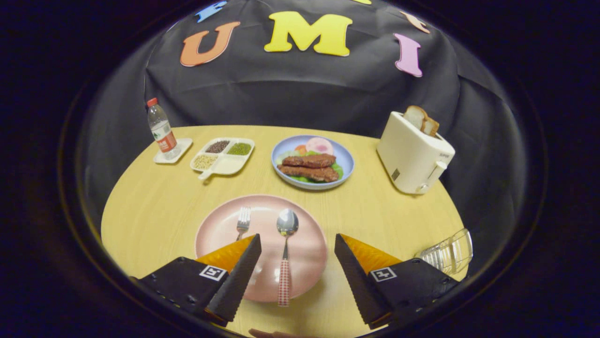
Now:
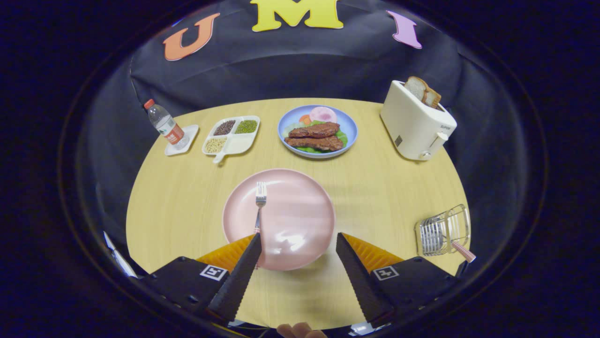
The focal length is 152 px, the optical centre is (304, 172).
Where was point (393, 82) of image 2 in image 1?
[392, 114]
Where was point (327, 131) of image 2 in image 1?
[323, 161]
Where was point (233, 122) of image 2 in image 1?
[227, 142]
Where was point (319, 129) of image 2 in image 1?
[315, 159]
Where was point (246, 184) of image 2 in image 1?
[229, 206]
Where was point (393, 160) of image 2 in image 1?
[389, 195]
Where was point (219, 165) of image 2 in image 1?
[204, 183]
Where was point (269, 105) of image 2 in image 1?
[266, 132]
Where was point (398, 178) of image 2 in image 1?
[395, 211]
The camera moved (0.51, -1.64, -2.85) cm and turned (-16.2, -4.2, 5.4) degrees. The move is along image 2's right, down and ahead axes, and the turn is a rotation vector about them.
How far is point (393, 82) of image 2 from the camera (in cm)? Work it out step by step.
Same point in image 1: (392, 114)
Lens distortion: too large to triangulate
Depth by eye ~ 29.6 cm
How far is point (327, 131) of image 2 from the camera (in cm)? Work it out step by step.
Same point in image 1: (323, 161)
Lens distortion: too large to triangulate
Depth by eye ~ 34.3 cm
